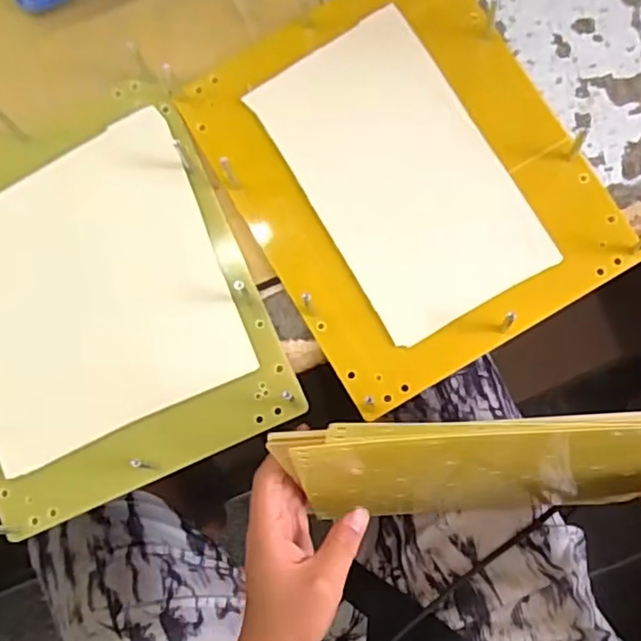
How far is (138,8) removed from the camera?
468 millimetres

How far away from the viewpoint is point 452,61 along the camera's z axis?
42.3 centimetres

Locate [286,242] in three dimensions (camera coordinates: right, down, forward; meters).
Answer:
(-0.019, -0.042, 0.403)

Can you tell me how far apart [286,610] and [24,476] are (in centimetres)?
17.7

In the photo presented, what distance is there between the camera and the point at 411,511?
1.626ft

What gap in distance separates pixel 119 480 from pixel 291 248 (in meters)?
0.175

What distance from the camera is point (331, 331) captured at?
381 millimetres

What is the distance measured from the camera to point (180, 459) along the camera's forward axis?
37.4 cm

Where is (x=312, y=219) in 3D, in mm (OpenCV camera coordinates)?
(-2, -56, 404)

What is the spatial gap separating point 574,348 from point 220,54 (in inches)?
25.18

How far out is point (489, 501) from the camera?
47.4 centimetres

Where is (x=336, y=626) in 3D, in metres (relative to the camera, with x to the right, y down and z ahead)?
(0.014, 0.255, 0.478)

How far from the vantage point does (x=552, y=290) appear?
375 millimetres

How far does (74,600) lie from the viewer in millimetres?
493

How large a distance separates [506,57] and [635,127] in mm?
90

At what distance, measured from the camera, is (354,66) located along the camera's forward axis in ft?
1.421

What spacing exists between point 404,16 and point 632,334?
618 mm

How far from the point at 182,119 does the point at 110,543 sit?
33.4 centimetres
